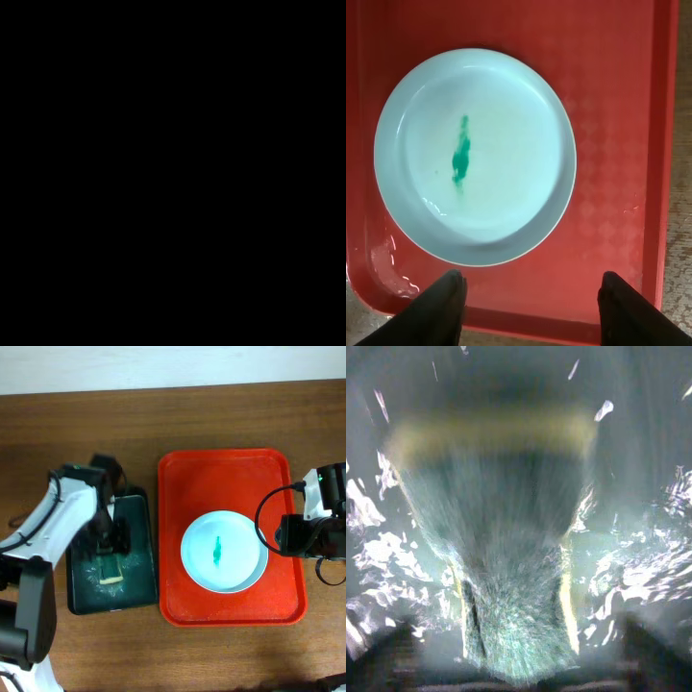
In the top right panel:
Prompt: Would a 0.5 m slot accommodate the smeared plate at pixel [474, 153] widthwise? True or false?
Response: True.

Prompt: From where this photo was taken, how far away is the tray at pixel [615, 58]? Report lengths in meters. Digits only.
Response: 0.255

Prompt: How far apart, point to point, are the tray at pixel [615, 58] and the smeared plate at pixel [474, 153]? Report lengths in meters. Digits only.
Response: 0.147

